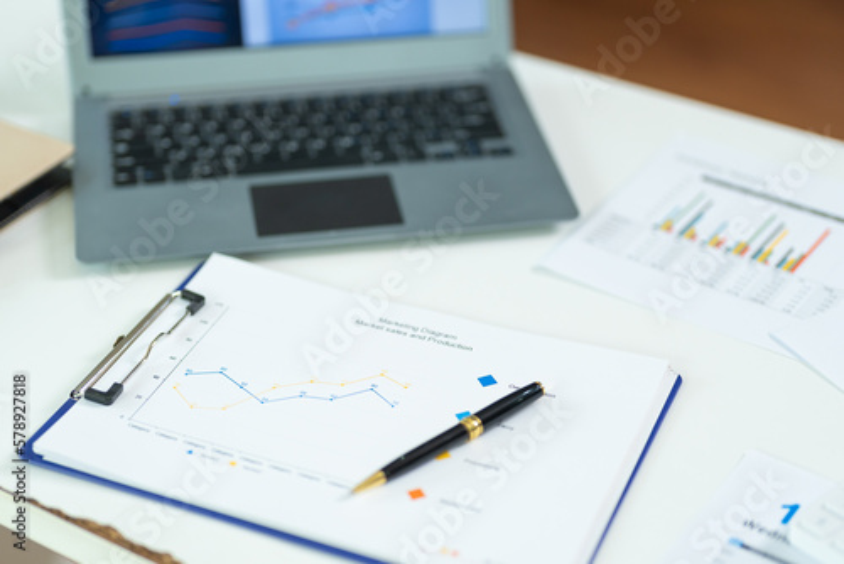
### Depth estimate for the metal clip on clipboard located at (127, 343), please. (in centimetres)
95.8 cm from the camera.

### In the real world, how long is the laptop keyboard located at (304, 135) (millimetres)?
It's 277 mm long.

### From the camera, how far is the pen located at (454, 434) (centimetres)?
89.3 cm or so.

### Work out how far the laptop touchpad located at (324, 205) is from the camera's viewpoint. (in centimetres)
Somewhere near 107.6 cm.

